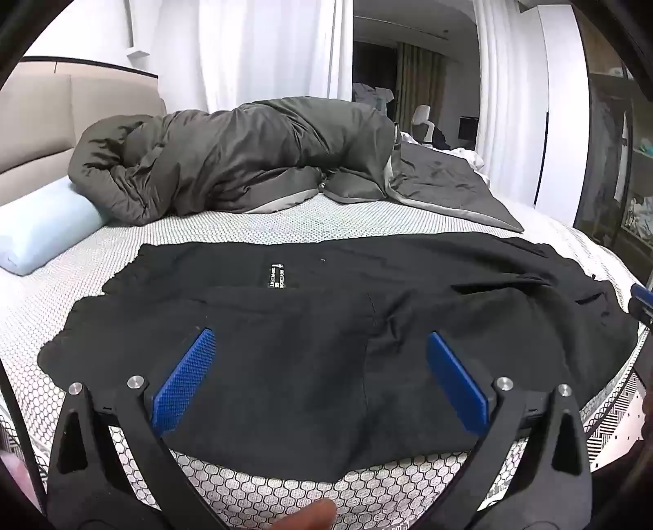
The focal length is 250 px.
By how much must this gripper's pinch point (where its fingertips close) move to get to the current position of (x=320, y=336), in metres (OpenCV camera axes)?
(0.000, 0.039, 0.107)

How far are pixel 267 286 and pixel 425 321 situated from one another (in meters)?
0.22

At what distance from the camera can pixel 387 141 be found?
850mm

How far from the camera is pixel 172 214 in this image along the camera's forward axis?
655 mm

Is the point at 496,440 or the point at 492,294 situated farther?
the point at 492,294

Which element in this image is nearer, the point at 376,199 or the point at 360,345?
the point at 360,345

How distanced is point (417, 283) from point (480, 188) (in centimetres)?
89.4

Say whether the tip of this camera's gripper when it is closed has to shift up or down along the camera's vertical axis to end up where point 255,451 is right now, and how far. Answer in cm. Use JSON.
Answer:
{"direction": "down", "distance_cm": 10.1}

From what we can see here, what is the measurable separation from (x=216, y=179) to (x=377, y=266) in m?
0.49

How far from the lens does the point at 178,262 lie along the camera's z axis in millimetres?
390

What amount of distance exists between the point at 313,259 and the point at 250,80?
242.4 centimetres

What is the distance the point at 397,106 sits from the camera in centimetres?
366.4

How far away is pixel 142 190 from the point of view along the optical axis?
0.60m

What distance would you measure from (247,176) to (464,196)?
29.31 inches

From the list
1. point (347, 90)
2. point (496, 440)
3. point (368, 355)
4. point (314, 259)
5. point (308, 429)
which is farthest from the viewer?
point (347, 90)

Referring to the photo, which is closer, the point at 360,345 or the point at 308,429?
the point at 308,429

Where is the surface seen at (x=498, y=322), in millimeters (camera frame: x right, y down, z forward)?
(235, 82, 269)

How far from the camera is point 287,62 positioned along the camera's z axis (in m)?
1.92

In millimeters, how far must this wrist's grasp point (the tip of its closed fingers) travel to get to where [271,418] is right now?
99

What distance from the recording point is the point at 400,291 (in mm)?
304

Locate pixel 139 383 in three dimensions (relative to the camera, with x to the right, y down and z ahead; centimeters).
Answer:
(-6.0, 4.1, 6.1)

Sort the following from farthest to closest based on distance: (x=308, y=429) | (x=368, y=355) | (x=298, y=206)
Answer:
1. (x=298, y=206)
2. (x=368, y=355)
3. (x=308, y=429)

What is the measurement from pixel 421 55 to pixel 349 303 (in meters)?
5.06

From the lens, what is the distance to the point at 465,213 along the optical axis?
697 mm

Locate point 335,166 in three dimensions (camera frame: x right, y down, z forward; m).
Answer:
(0.054, -0.344, 0.888)

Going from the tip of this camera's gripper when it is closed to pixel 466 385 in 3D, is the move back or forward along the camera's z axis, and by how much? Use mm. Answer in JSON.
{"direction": "back", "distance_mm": 61}

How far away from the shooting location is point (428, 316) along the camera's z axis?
273mm
